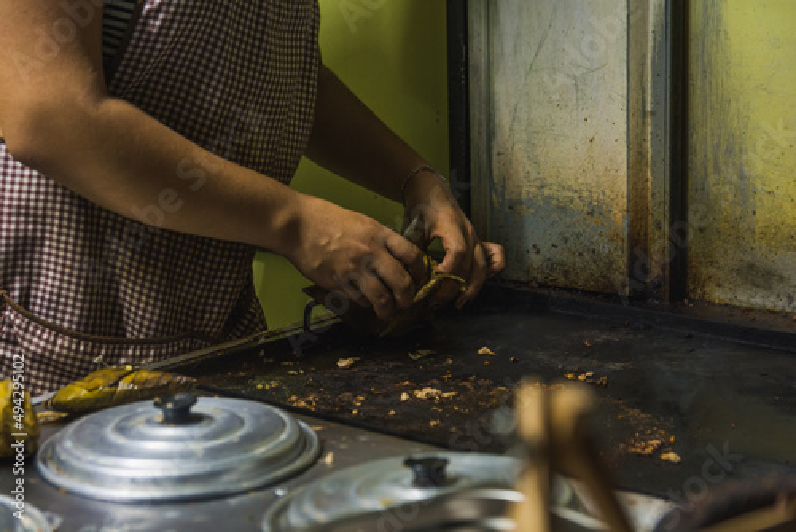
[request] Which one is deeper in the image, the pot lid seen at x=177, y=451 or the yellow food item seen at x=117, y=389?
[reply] The yellow food item.
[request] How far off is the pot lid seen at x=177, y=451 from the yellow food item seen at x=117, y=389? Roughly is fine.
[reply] 0.2 meters.
